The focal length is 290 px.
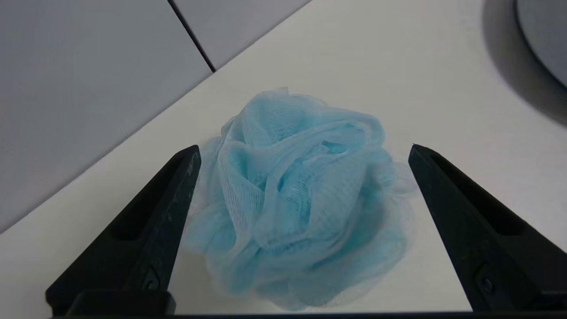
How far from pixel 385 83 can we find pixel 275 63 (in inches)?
4.19

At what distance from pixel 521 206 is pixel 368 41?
190 mm

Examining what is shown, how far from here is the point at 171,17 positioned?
21.2cm

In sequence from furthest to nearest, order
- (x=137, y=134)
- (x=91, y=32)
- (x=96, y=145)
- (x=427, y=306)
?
(x=137, y=134), (x=96, y=145), (x=427, y=306), (x=91, y=32)

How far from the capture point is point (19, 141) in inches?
8.15

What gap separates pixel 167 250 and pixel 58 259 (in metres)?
0.25

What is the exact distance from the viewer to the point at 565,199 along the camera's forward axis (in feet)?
0.71

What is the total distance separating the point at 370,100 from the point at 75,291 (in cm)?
24.8

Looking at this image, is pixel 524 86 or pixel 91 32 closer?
pixel 91 32

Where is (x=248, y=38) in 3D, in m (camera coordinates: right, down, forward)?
(-0.031, -0.117, 0.281)

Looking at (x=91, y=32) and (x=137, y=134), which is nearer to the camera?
(x=91, y=32)

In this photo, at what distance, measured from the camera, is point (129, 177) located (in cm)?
26.8

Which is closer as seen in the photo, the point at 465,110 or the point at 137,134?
the point at 465,110

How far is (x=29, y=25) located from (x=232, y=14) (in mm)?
141

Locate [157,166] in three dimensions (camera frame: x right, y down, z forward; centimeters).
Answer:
(-11.5, 0.9, 26.7)

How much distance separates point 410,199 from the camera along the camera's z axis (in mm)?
231

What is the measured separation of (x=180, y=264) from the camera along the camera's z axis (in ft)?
0.79

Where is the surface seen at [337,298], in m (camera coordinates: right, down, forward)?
(0.044, 0.109, 0.219)

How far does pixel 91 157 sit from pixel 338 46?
257 millimetres

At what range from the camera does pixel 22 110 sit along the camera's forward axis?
0.629 ft

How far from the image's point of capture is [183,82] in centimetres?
27.0

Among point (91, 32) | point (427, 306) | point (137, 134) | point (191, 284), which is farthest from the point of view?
point (137, 134)

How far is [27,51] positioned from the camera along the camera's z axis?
6.60 inches
